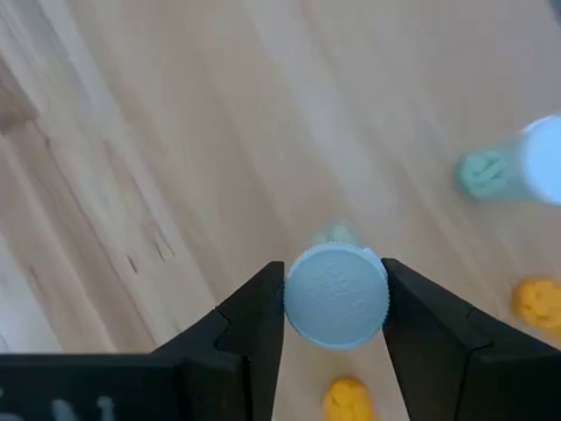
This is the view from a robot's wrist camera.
1. What distance separates the held bottle at (336, 291) from the camera? Report lengths in m. Use a full sentence.
Seen from the camera, the held bottle at (336, 291) lies at a depth of 0.091 meters.
2. What distance separates the surface at (438, 374) from the camera? Report lengths in m. Use a full sentence.
Seen from the camera, the surface at (438, 374) lies at a depth of 0.067 meters.
3. What distance separates the surface at (404, 387) from the camera? Report lengths in m. Use a full sentence.
Seen from the camera, the surface at (404, 387) lies at a depth of 0.084 meters.
4. What distance separates the surface at (173, 233) from the camera? Report lengths in m. Use a full sentence.
Seen from the camera, the surface at (173, 233) lies at a depth of 0.330 meters.
